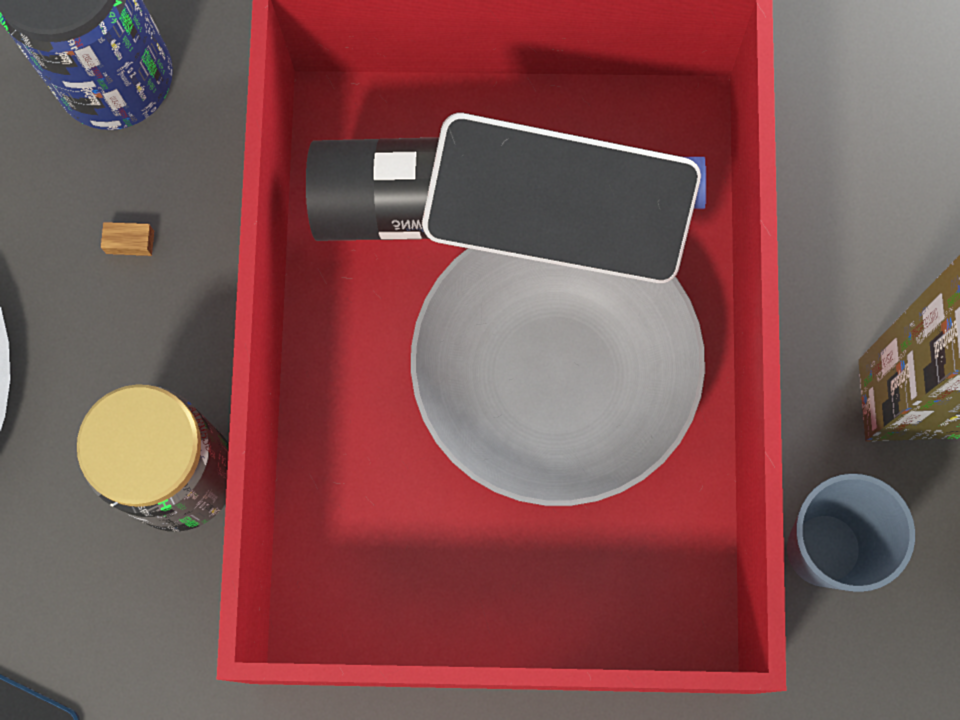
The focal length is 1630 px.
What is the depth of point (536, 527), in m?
0.992
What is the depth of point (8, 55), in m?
1.068
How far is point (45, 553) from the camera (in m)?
0.997
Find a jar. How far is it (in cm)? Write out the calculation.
Pixel: (154, 457)
Edge pixels: (111, 505), (200, 413)
Size in pixels = √((200 − 111)² + (505 − 413)²) = 128 px
Actual size ≈ 7.1 cm
Depth = focal length × actual size ÷ size in pixels = 1630 × 7.1 ÷ 128 = 90.4 cm
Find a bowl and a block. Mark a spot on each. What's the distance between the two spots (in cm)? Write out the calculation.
Bowl: pixel (555, 375), depth ≈ 100.8 cm
Block: pixel (127, 239), depth ≈ 102.4 cm
Difference in the image plane ≈ 28.2 cm
Depth difference = 102.4 − 100.8 = 1.6 cm
Total distance = √(difference in the image plane² + depth difference²) = √(28.2² + 1.6²) = 28.2 cm
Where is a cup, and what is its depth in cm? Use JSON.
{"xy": [851, 534], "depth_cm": 98.6}
